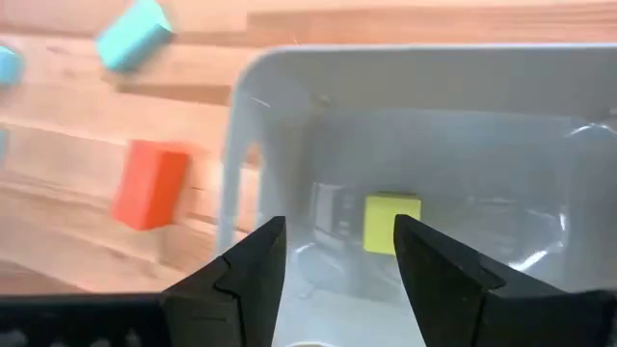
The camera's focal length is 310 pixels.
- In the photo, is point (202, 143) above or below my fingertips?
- Point (202, 143) appears above the fingertips in the photo.
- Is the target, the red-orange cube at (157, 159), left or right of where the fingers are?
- Going by the photo, left.
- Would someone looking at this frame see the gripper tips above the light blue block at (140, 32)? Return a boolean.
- False.
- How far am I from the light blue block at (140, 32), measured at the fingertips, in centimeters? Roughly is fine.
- Distance is 24 cm.
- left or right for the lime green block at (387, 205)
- Hmm, right.
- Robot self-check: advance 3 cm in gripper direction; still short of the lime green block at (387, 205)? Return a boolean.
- true
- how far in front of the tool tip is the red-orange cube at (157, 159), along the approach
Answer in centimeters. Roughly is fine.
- 12 cm or so.
